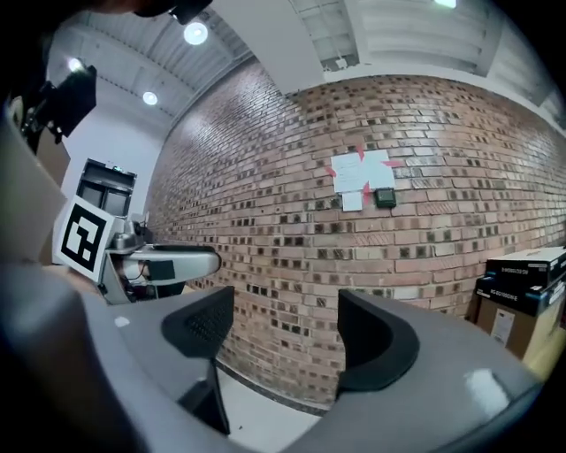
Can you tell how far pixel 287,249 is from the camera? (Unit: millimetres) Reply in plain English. The range from the camera to pixel 287,249 is 703 mm.
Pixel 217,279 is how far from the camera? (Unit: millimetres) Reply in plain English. The range from the camera to pixel 217,279 is 932 mm.
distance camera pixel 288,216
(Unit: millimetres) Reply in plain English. Pixel 288,216 sits 731 mm from the camera.
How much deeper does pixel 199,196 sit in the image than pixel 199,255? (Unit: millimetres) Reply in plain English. Taking pixel 199,255 as the reference, pixel 199,196 is farther away by 1117 mm.
